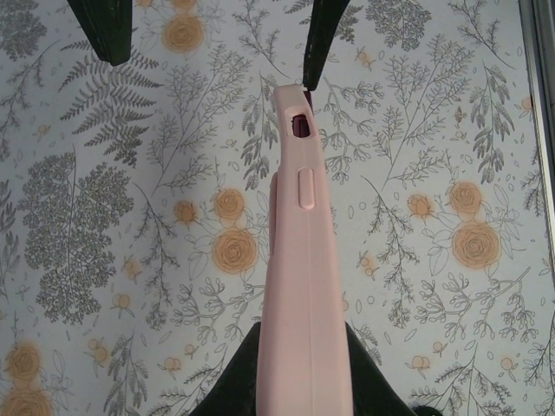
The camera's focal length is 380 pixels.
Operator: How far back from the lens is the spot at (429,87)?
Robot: approx. 331mm
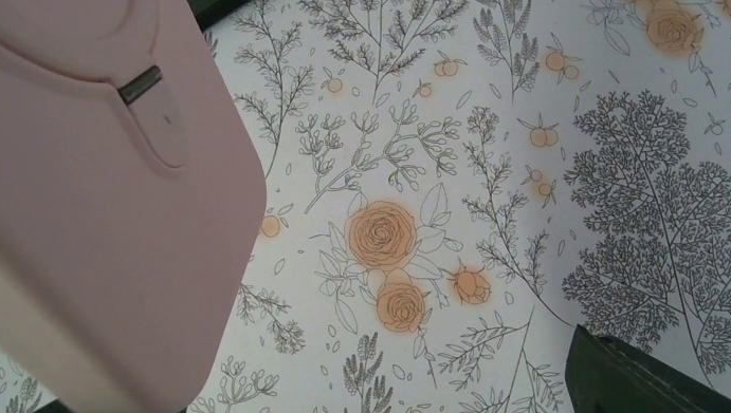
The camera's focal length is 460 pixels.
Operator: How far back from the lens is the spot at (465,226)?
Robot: approx. 250mm
